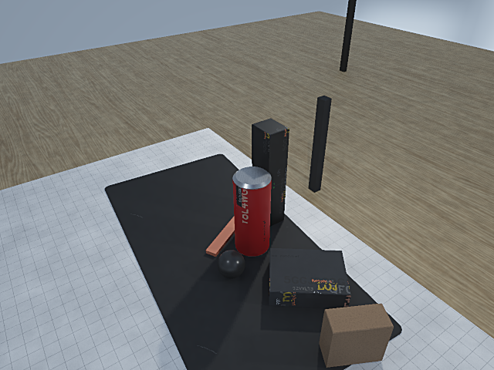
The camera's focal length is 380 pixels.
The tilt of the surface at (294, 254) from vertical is 90 deg.
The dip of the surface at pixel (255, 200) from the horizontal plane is 90 deg.
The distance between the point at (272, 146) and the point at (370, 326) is 26.8 centimetres.
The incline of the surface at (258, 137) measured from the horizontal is 90 deg.
